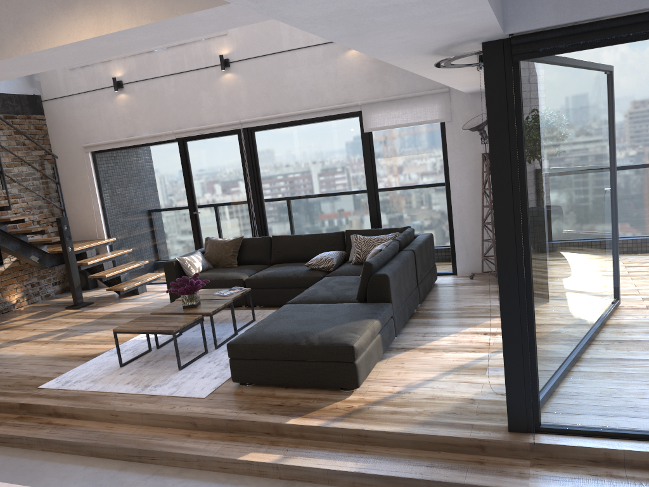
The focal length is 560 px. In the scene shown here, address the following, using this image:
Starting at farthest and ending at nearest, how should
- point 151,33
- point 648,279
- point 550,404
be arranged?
point 550,404 > point 648,279 > point 151,33

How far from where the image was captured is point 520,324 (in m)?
2.94

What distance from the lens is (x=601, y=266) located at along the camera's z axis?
278cm

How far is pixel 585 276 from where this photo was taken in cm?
281

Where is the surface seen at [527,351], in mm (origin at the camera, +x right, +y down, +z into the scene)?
(1070, 524, 2960)

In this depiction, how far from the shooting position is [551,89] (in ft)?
8.84

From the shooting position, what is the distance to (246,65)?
278 inches

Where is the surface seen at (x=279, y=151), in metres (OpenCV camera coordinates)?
(-0.57, -1.29, 7.23)

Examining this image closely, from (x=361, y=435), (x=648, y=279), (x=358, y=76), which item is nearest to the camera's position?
(x=648, y=279)

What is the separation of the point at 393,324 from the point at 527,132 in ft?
7.44

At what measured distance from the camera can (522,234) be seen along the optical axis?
2863 millimetres

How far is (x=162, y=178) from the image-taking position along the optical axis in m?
7.95

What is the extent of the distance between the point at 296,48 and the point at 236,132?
1344mm

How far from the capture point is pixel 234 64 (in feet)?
23.3

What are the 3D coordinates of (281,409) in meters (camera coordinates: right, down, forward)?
(-0.29, 1.04, 3.70)

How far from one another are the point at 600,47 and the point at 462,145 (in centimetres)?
383

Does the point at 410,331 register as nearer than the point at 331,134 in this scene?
Yes

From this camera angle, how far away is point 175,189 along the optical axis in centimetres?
791

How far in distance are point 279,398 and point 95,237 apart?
18.9 feet

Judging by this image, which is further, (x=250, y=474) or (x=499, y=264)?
(x=250, y=474)

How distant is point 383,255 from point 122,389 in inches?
94.8

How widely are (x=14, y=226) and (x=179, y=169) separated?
2437 mm

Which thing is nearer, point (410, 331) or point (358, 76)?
point (410, 331)
